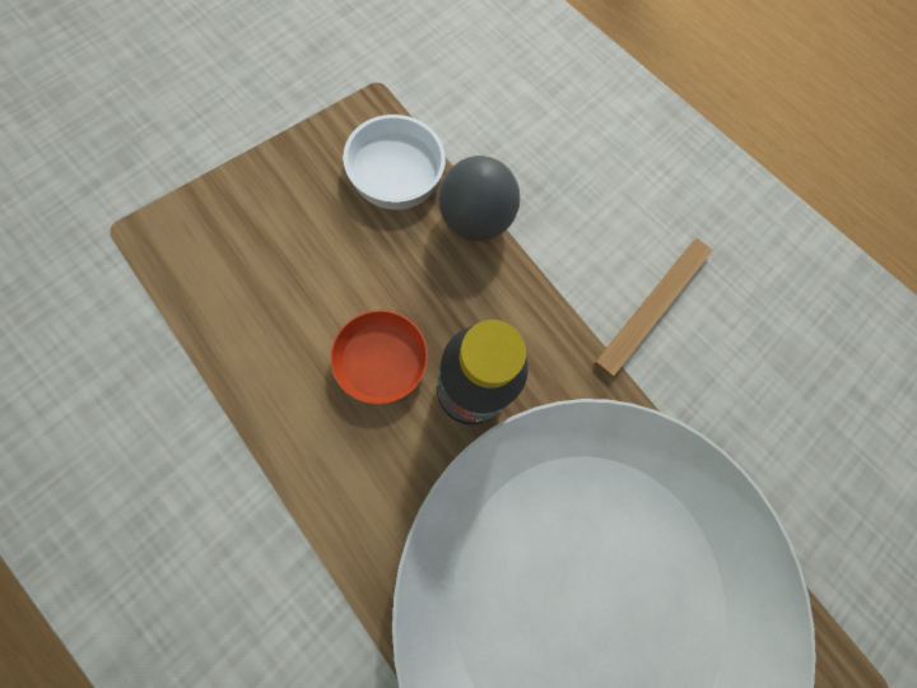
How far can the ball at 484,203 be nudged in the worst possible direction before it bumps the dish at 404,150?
0.9 cm

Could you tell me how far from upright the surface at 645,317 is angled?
89°

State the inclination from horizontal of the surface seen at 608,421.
41°

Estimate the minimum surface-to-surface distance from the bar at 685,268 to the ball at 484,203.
10.8 cm

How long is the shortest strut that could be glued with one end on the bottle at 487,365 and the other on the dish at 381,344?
1.0 cm

